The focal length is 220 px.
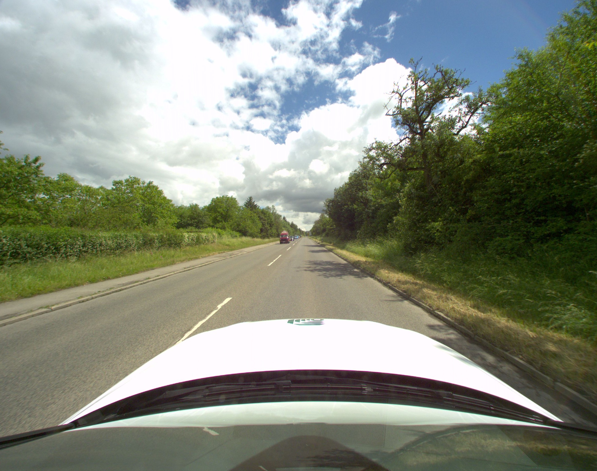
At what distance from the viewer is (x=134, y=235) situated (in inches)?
623

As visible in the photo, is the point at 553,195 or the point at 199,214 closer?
the point at 553,195

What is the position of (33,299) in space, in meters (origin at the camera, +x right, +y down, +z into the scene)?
(-7.46, 1.80, 6.20)

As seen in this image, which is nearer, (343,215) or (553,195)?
(553,195)

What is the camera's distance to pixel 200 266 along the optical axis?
1294 centimetres

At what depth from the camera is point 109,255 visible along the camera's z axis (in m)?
13.8

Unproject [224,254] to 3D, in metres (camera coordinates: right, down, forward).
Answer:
(-7.03, 1.82, 20.15)

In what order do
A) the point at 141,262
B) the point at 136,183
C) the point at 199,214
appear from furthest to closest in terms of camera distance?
1. the point at 199,214
2. the point at 136,183
3. the point at 141,262

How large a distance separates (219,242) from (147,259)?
19.7m

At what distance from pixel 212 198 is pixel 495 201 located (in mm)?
69994

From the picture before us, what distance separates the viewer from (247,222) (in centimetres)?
5144

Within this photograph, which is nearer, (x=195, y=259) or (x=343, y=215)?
(x=195, y=259)

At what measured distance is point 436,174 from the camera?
32.4 feet

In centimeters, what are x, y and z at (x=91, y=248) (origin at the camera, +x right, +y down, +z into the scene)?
(-1187, 82, 1255)

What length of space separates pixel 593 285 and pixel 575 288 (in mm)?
213

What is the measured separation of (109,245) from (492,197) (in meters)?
19.4

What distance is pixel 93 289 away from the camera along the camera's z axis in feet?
24.1

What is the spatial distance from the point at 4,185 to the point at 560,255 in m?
22.5

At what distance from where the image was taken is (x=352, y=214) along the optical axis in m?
28.5

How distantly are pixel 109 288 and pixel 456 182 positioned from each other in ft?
45.1

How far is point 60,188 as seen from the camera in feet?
42.7

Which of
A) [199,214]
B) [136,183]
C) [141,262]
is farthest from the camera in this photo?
[199,214]

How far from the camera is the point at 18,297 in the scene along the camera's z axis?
20.6 feet
